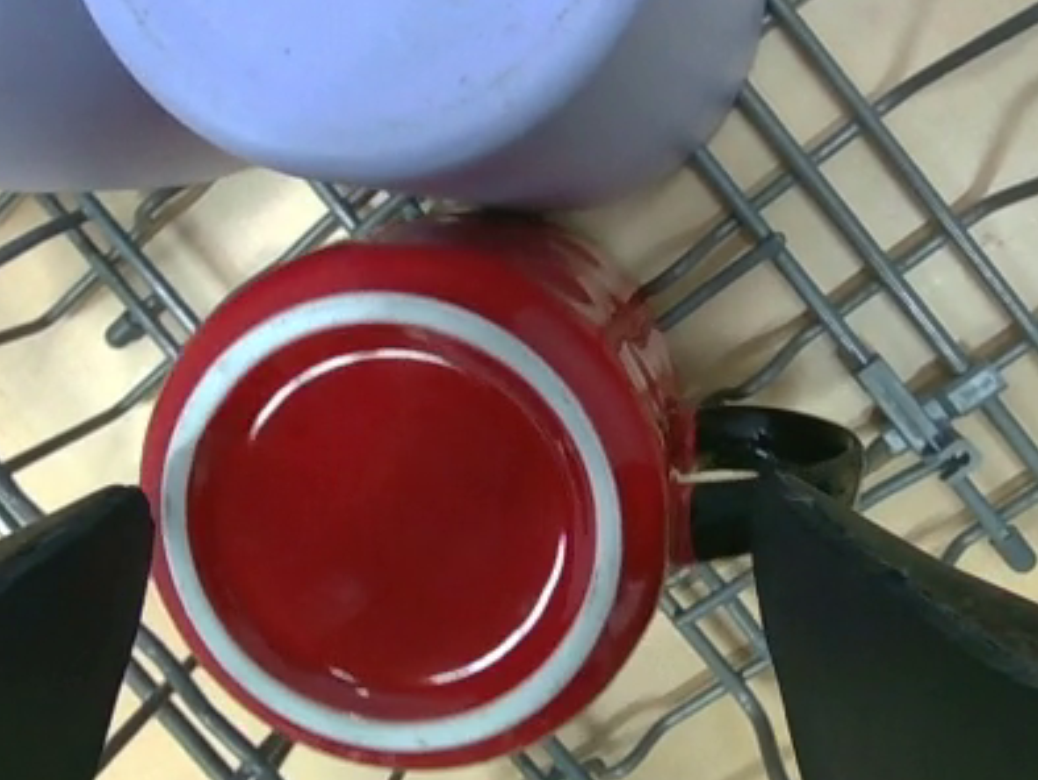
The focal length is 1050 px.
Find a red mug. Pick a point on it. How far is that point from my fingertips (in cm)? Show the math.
Where the fingertips would meet: pixel (448, 508), depth ≈ 14.9 cm
Red mug: pixel (422, 444), depth ≈ 14.7 cm
Ahead = object depth - fingertip depth = 14.7 - 14.9 = -0.2 cm
Right of the fingertips ≈ -0.4 cm
Down from the fingertips ≈ -0.9 cm
Straight-line distance = sqrt(ahead^2 + right^2 + down^2) = sqrt((-0.2)^2 + (-0.4)^2 + (-0.9)^2) = 1.0 cm
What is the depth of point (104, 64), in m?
0.15
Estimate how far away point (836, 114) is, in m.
0.21
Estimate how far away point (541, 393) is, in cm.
14.1
